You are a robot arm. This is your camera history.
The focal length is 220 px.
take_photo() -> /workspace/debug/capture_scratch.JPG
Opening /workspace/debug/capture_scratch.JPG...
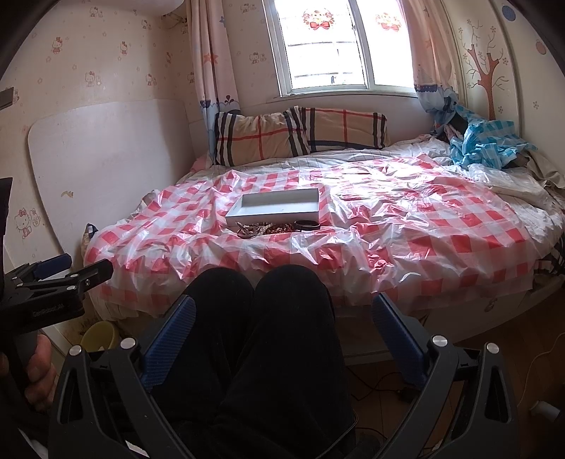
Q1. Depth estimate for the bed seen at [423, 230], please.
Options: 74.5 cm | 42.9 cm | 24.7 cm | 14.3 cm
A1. 42.9 cm

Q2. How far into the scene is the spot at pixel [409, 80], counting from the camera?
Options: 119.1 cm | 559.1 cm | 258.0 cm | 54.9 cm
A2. 119.1 cm

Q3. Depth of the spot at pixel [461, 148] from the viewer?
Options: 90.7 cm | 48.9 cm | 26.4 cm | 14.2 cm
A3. 90.7 cm

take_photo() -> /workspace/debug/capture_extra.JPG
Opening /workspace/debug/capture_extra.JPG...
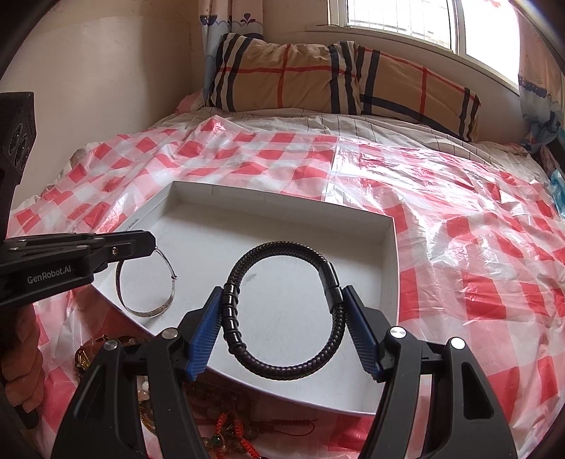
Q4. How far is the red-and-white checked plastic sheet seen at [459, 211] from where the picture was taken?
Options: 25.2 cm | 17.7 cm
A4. 25.2 cm

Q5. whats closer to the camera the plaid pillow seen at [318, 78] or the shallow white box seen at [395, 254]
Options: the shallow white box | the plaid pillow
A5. the shallow white box

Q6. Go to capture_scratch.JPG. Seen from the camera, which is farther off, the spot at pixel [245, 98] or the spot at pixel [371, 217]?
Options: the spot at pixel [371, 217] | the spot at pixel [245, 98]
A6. the spot at pixel [245, 98]

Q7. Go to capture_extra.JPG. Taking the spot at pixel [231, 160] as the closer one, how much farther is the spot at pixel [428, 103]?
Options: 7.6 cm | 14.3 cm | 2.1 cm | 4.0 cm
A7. 14.3 cm

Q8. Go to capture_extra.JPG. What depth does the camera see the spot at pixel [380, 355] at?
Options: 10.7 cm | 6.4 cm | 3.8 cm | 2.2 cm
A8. 6.4 cm

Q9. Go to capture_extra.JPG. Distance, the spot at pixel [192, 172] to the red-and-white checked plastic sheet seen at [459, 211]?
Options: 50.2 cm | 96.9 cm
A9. 50.2 cm

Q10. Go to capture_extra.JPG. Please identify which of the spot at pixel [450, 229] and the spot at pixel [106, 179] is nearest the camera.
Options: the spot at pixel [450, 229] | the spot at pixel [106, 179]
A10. the spot at pixel [450, 229]

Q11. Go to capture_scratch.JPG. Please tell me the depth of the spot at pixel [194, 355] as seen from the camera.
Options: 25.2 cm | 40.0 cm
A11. 25.2 cm

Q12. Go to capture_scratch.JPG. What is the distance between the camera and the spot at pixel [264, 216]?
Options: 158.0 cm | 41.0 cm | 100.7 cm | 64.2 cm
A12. 64.2 cm

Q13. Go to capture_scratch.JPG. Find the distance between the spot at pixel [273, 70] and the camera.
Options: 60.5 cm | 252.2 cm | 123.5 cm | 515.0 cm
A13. 123.5 cm

